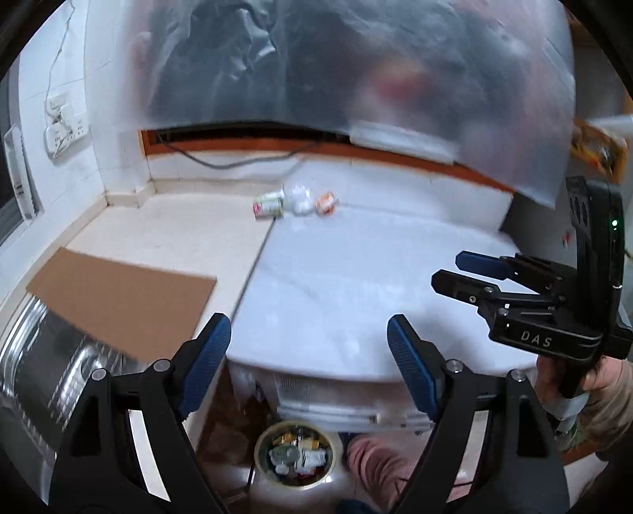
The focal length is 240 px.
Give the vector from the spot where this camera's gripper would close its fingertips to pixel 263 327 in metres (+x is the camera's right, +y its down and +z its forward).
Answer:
(-0.072, 0.078, 0.218)

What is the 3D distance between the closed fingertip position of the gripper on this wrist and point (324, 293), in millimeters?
281

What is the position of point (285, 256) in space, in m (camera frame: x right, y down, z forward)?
(-0.052, 0.006, 0.474)

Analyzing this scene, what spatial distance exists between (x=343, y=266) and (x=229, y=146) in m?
0.412

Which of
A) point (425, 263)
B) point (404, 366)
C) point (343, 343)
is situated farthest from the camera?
point (425, 263)

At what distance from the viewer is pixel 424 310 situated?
1.275ft

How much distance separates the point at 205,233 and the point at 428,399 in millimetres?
540

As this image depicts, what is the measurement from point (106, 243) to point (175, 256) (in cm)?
25.3

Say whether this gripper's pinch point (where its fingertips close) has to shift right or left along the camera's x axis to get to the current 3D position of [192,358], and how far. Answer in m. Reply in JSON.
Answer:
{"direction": "left", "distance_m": 0.045}

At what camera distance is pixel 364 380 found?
29.6 centimetres

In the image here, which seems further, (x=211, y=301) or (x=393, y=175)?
(x=393, y=175)

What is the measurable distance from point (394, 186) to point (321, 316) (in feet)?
1.219

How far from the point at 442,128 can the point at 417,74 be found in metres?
0.132

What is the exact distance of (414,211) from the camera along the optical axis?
0.593 m

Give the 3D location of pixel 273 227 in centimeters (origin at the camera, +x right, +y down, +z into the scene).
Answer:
(-8.5, -5.8, 54.7)

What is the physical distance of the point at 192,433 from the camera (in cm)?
22.4

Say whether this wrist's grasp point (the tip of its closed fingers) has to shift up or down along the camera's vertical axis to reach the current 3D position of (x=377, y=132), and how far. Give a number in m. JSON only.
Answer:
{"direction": "up", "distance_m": 0.291}

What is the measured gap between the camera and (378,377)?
29.6 centimetres

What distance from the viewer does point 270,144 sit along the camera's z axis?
1.777 ft

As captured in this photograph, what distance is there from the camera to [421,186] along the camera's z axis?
1.799 ft

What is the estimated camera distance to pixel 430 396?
2.55 inches

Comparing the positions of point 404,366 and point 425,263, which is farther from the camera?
point 425,263

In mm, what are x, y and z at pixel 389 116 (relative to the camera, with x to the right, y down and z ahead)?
(163, -287, 438)

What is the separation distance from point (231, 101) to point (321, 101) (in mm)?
207

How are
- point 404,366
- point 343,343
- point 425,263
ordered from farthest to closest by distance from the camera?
point 425,263 > point 343,343 > point 404,366

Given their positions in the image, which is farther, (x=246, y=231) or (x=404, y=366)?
(x=246, y=231)

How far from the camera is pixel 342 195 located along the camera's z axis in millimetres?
598
